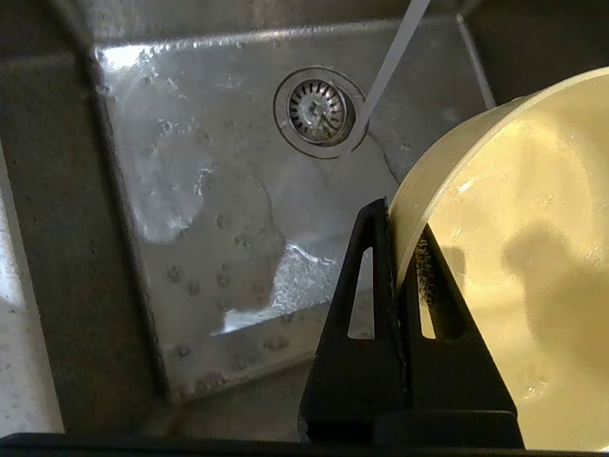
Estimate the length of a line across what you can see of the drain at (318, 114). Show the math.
Physical size: about 10.7 cm
Endpoints: (316, 67), (321, 158)
Size in pixels = sqrt((321 - 316)^2 + (158 - 67)^2) = 91 px
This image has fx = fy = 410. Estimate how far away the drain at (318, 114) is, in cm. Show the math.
Distance from the camera = focal length * physical size / size in pixels = 410 * 10.7 / 91 = 48.2 cm
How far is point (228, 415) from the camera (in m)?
0.363
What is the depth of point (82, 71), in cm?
38.2
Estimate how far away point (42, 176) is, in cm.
25.1
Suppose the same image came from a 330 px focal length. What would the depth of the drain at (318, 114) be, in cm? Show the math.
Distance from the camera = focal length * physical size / size in pixels = 330 * 10.7 / 91 = 38.8 cm
